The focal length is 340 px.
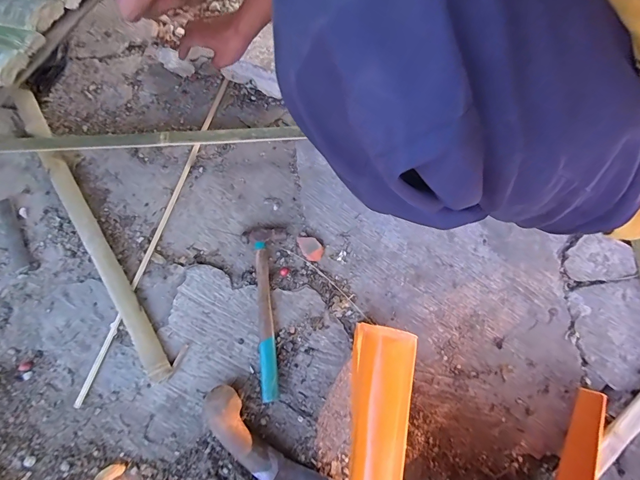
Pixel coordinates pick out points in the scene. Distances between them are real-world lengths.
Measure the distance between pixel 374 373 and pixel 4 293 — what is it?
66.0cm

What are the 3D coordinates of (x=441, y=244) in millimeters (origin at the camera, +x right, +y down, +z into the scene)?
(211, 8, 580)

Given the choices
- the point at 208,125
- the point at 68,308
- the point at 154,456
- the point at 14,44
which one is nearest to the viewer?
the point at 14,44

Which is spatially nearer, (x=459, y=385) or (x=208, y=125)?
(x=459, y=385)

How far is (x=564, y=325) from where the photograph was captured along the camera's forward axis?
1.742ft

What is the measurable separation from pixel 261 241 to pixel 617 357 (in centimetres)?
58.7

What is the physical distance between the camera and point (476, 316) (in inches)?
21.62

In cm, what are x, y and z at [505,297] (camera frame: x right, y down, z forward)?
(30.4, 9.5, 54.9)

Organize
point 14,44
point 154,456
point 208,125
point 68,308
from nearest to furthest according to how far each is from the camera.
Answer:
point 14,44 → point 154,456 → point 68,308 → point 208,125

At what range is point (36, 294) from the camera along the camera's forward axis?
0.579m

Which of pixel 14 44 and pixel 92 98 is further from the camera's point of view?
pixel 92 98

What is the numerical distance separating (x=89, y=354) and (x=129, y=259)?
0.166 m

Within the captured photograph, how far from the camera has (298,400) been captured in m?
0.538

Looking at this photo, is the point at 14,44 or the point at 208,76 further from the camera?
the point at 208,76

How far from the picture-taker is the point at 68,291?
0.582m

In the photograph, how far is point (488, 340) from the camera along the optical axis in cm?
53.8

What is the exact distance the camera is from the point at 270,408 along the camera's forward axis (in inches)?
20.93

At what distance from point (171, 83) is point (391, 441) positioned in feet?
2.477

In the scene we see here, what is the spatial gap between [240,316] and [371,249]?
254 millimetres

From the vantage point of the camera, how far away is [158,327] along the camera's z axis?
0.563 metres

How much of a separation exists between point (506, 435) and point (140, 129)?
0.854 m

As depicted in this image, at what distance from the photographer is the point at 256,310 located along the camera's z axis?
57.1cm

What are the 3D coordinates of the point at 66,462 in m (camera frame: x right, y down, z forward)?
(-0.383, 0.338, 0.507)
